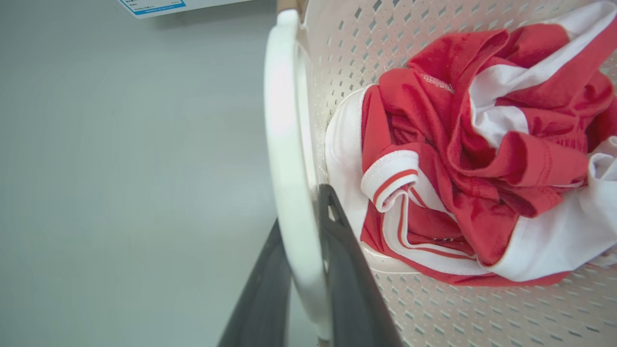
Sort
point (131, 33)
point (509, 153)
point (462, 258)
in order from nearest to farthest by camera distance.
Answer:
point (509, 153)
point (462, 258)
point (131, 33)

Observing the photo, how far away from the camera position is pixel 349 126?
164mm

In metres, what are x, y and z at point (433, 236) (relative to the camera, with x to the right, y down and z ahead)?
(0.094, 0.039, 0.175)

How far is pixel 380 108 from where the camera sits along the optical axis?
0.16 meters

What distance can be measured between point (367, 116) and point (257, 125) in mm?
113

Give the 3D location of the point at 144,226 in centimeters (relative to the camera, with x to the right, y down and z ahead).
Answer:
(-15.9, 4.1, 22.5)

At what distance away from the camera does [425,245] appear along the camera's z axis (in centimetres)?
17.2

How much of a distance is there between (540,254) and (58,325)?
1.391 ft

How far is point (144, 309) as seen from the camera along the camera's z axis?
225 millimetres

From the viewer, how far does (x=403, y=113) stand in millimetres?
163

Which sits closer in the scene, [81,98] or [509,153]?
[509,153]

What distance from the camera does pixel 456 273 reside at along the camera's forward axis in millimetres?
170

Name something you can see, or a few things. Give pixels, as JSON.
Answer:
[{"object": "white side handle", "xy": [288, 135]}]

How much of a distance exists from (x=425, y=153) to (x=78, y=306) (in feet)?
1.15

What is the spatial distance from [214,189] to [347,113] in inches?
5.77

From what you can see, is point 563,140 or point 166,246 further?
point 166,246

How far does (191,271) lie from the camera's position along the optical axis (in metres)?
0.23

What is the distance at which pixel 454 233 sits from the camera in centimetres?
16.9
